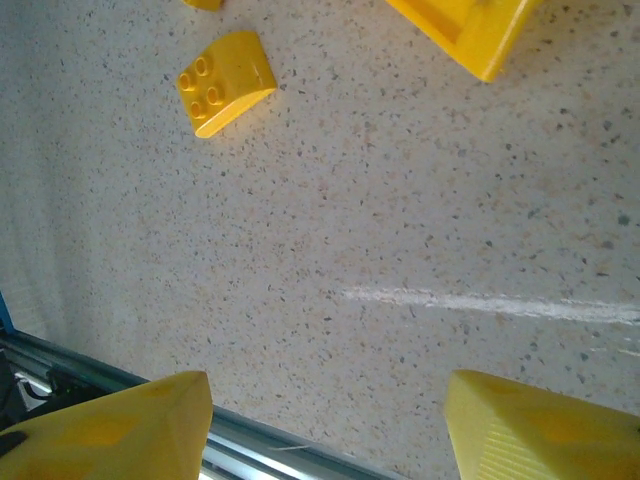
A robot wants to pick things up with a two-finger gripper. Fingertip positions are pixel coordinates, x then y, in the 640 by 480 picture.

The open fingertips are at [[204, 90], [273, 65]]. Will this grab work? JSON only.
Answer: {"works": false, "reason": "finger_hits_object"}

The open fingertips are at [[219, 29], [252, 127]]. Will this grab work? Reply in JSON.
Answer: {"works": true}

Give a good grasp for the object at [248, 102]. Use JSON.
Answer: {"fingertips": [[207, 41], [244, 133]]}

